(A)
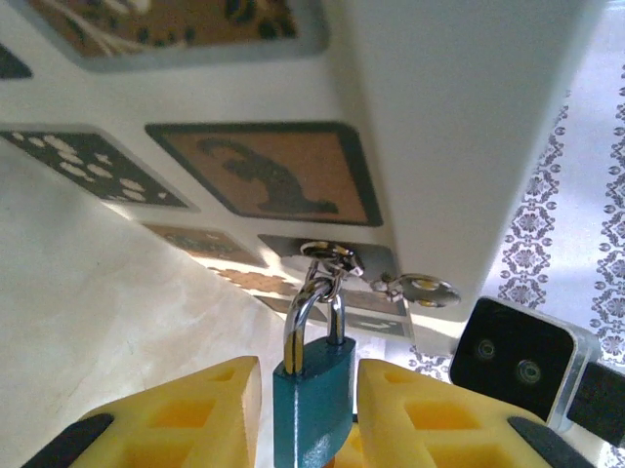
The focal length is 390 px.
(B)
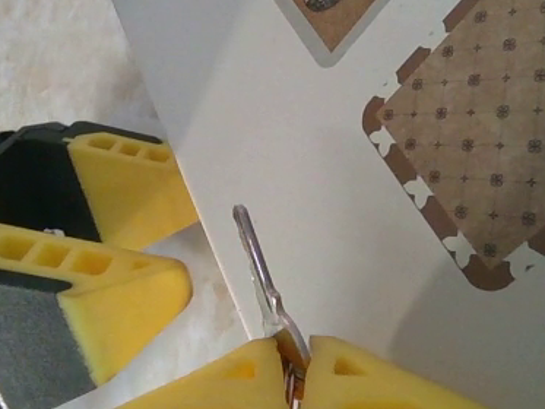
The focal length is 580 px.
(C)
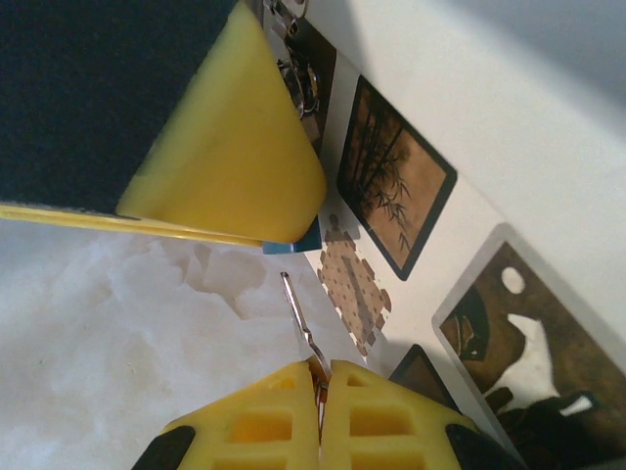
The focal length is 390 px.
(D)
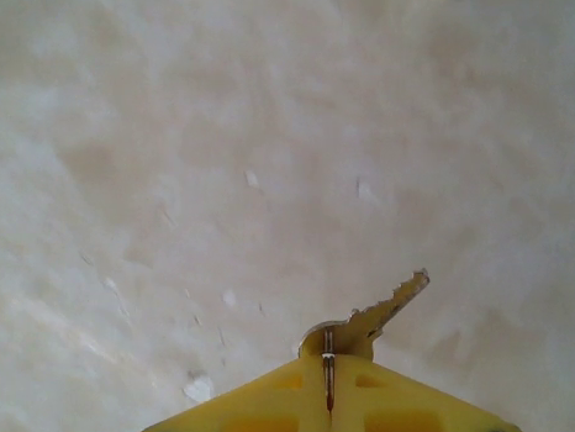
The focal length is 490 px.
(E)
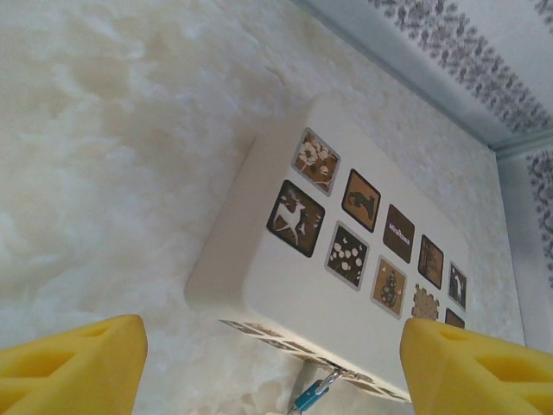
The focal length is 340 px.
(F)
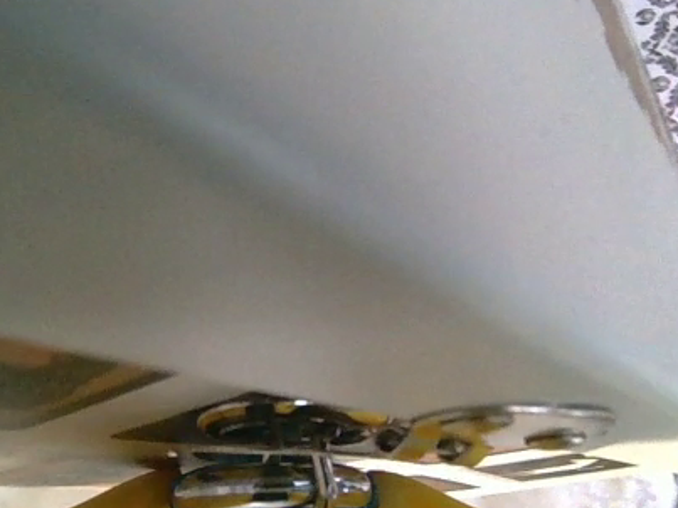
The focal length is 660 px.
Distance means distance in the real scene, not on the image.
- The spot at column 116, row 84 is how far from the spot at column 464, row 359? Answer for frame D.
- I get 8.1 in.
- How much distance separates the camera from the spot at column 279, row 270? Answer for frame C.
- 6.9 in, roughly.
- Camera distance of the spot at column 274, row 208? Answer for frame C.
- 2.8 in from the camera.
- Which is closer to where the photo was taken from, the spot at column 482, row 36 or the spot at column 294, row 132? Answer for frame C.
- the spot at column 482, row 36
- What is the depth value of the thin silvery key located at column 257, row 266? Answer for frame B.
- That's 4.0 in.
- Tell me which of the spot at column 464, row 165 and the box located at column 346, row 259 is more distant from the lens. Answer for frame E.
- The spot at column 464, row 165, I'd say.
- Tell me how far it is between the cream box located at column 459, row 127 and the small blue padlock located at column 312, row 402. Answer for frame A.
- Approximately 2.6 in.
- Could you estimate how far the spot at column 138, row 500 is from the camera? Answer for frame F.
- Approximately 3.2 in.
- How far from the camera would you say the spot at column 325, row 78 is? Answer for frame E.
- Its depth is about 16.2 in.
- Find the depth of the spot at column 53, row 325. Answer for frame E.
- Approximately 7.8 in.
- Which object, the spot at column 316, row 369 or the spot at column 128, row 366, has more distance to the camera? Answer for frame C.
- I'd go with the spot at column 128, row 366.
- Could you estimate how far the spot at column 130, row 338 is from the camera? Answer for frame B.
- Somewhere near 6.8 in.
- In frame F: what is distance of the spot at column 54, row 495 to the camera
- 4.9 in, roughly.
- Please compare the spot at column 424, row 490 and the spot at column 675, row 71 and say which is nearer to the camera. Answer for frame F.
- The spot at column 424, row 490 is closer.
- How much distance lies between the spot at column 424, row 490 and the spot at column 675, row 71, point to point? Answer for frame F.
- Close to 24.1 in.
